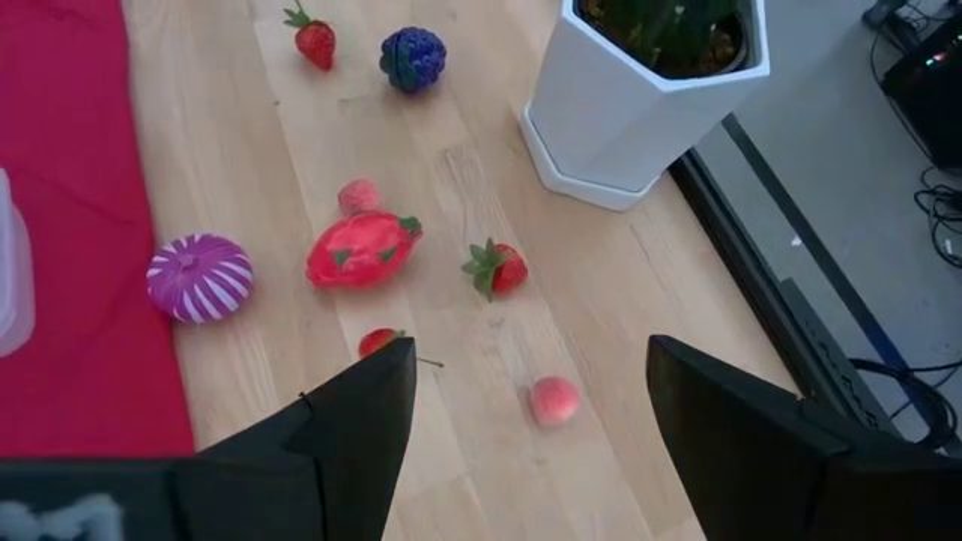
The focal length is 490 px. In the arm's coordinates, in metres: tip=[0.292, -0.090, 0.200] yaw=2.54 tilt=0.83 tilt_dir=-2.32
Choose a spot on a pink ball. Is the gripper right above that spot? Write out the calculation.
Pink ball: at (556, 400)
Going straight down, the gripper lands at: (446, 456)
Gap right in the picture ≈ 0.066 m
Gap up in the picture ≈ 0.033 m
Picture right, in the arm's axes = (cos(yaw), sin(yaw)) = (cos(2.54), sin(2.54)) = (-0.824, 0.566)
Picture up, in the arm's axes = (-sin(yaw), cos(yaw)) = (-0.566, -0.824)
Move = gap right × picture right + gap up × picture up = 0.066 × (-0.824, 0.566) + 0.033 × (-0.566, -0.824) = (-0.073, 0.010) m
New position = tip + move = (0.292, -0.090) + (-0.073, 0.010) = (0.219, -0.080) m
Distance to move = √((-0.073)² + 0.010²) = 0.074 m
Lined up (within 0.02 m)? 0.074 ≥ 0.02, so no
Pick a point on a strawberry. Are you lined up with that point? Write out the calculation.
Strawberry: at (496, 265)
Going straight down, the gripper lands at: (446, 456)
Gap right in the picture ≈ 0.027 m
Gap up in the picture ≈ 0.119 m
Picture right, in the arm's axes = (cos(yaw), sin(yaw)) = (cos(2.54), sin(2.54)) = (-0.824, 0.566)
Picture up, in the arm's axes = (-sin(yaw), cos(yaw)) = (-0.566, -0.824)
Move = gap right × picture right + gap up × picture up = 0.027 × (-0.824, 0.566) + 0.119 × (-0.566, -0.824) = (-0.090, -0.083) m
New position = tip + move = (0.292, -0.090) + (-0.090, -0.083) = (0.202, -0.173) m
Distance to move = √((-0.090)² + (-0.083)²) = 0.122 m
Lined up (within 0.02 m)? 0.122 ≥ 0.02, so no
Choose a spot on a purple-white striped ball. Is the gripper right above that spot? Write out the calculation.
Purple-white striped ball: at (199, 272)
Going straight down, the gripper lands at: (446, 456)
Gap right in the picture ≈ -0.149 m
Gap up in the picture ≈ 0.091 m
Picture right, in the arm's axes = (cos(yaw), sin(yaw)) = (cos(2.54), sin(2.54)) = (-0.824, 0.566)
Picture up, in the arm's axes = (-sin(yaw), cos(yaw)) = (-0.566, -0.824)
Move = gap right × picture right + gap up × picture up = -0.149 × (-0.824, 0.566) + 0.091 × (-0.566, -0.824) = (0.071, -0.159) m
New position = tip + move = (0.292, -0.090) + (0.071, -0.159) = (0.363, -0.249) m
Distance to move = √(0.071² + (-0.159)²) = 0.174 m
Lined up (within 0.02 m)? 0.174 ≥ 0.02, so no
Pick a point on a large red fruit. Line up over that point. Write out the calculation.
Large red fruit: at (366, 245)
Going straight down, the gripper lands at: (446, 456)
Gap right in the picture ≈ -0.058 m
Gap up in the picture ≈ 0.116 m
Picture right, in the arm's axes = (cos(yaw), sin(yaw)) = (cos(2.54), sin(2.54)) = (-0.824, 0.566)
Picture up, in the arm's axes = (-sin(yaw), cos(yaw)) = (-0.566, -0.824)
Move = gap right × picture right + gap up × picture up = -0.058 × (-0.824, 0.566) + 0.116 × (-0.566, -0.824) = (-0.018, -0.128) m
New position = tip + move = (0.292, -0.090) + (-0.018, -0.128) = (0.274, -0.218) m
Distance to move = √((-0.018)² + (-0.128)²) = 0.129 m
Lined up to begin with (within 0.02 m)? 0.129 ≥ 0.02, so no
